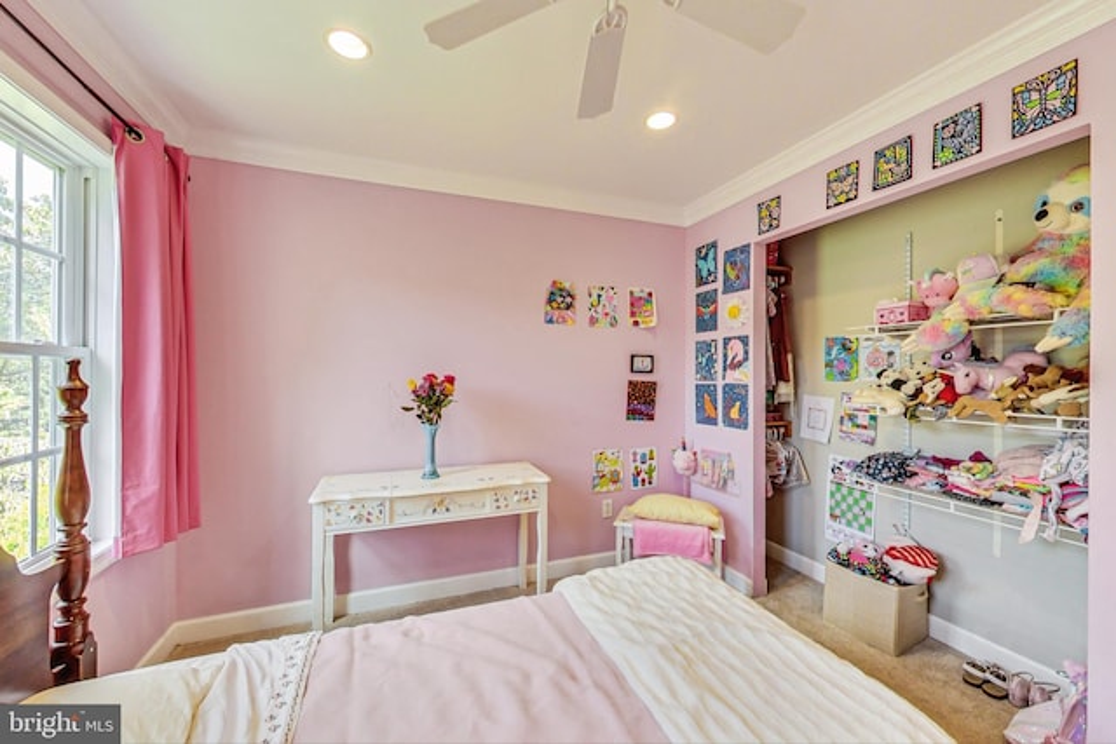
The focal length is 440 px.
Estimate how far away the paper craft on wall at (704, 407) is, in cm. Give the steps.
Edges: (706, 383), (706, 425)
Real size ≈ 27.2 cm
Size in the image = 425 − 383 = 42 px
Distance from the camera = focal length × real size ÷ size in the image = 440 × 27.2 ÷ 42 = 285.0 cm
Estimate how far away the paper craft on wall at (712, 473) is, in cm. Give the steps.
Edges: (714, 450), (714, 489)
Real size ≈ 25.0 cm
Size in the image = 489 − 450 = 39 px
Distance from the camera = focal length × real size ÷ size in the image = 440 × 25.0 ÷ 39 = 282.1 cm
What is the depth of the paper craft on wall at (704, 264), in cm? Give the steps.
Edges: (706, 243), (706, 285)
Real size ≈ 27.9 cm
Size in the image = 285 − 243 = 42 px
Distance from the camera = focal length × real size ÷ size in the image = 440 × 27.9 ÷ 42 = 292.3 cm
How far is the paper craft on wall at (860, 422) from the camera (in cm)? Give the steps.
Edges: (849, 392), (849, 441)
Real size ≈ 28.0 cm
Size in the image = 441 − 392 = 49 px
Distance from the camera = focal length × real size ÷ size in the image = 440 × 28.0 ÷ 49 = 251.4 cm
